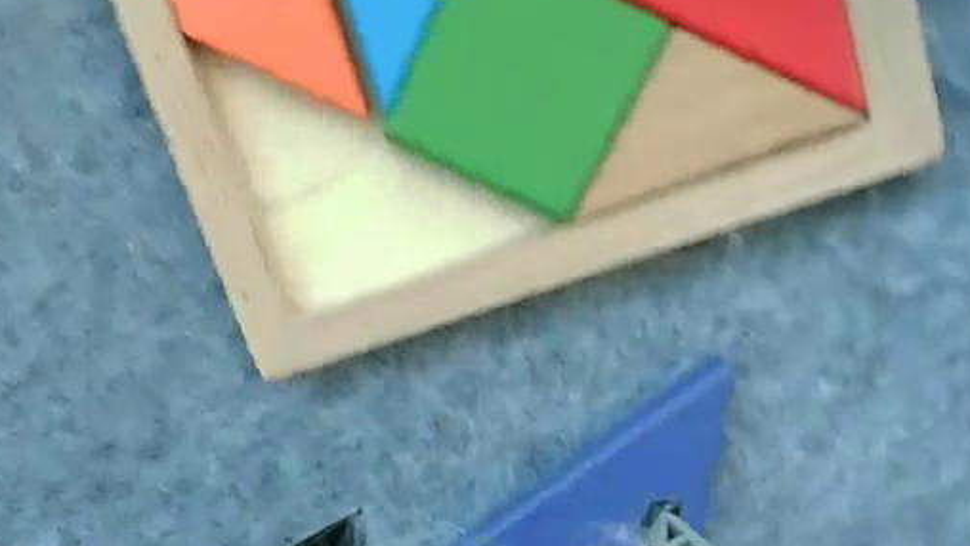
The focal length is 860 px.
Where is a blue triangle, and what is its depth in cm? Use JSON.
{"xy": [569, 531], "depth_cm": 16.1}
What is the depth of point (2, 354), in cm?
17.4
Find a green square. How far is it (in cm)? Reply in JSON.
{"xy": [531, 65], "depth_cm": 13.9}
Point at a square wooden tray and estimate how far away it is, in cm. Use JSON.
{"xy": [302, 327], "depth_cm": 16.3}
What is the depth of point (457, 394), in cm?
16.7
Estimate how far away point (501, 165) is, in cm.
14.3
